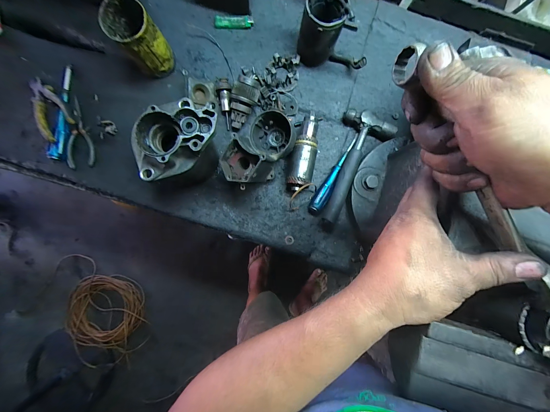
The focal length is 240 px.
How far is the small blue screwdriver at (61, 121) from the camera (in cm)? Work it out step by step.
Edge pixels: (72, 66), (51, 159)
True size across the line of sight ≈ 18.6 cm
Apparent size = √((72 - 51)² + (159 - 66)²) = 95 px
Distance = focal length · true size / apparent size = 240 · 18.6 / 95 = 47.0 cm
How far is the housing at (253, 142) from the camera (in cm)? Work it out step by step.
Edge pixels: (281, 111), (233, 182)
True size across the line of sight ≈ 15.7 cm
Apparent size = √((281 - 233)² + (182 - 111)²) = 86 px
Distance = focal length · true size / apparent size = 240 · 15.7 / 86 = 43.8 cm
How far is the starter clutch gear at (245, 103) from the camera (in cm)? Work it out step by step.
Edge pixels: (251, 76), (233, 131)
True size across the line of sight ≈ 11.7 cm
Apparent size = √((251 - 233)² + (131 - 76)²) = 58 px
Distance = focal length · true size / apparent size = 240 · 11.7 / 58 = 48.4 cm
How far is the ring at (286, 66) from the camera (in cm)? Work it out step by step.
Edge pixels: (278, 53), (279, 90)
True size across the line of sight ≈ 7.4 cm
Apparent size = √((279 - 278)² + (90 - 53)²) = 37 px
Distance = focal length · true size / apparent size = 240 · 7.4 / 37 = 48.0 cm
